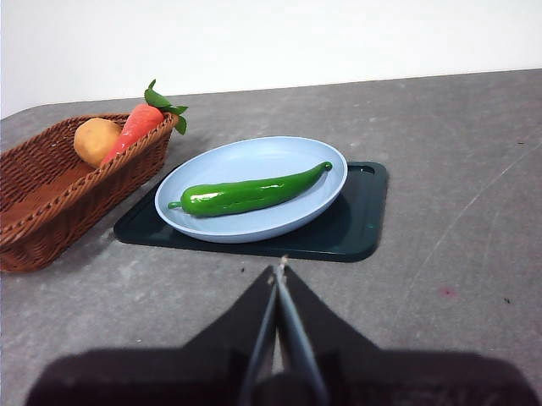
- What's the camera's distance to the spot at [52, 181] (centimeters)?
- ~50.6 centimeters.
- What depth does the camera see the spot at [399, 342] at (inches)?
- ~9.6 inches.
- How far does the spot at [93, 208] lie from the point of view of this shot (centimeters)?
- ~40.1 centimeters.
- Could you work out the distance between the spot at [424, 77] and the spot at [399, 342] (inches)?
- ~22.3 inches.
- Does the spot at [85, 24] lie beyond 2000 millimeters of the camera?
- No.
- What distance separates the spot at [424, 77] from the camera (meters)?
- ~0.680 meters.
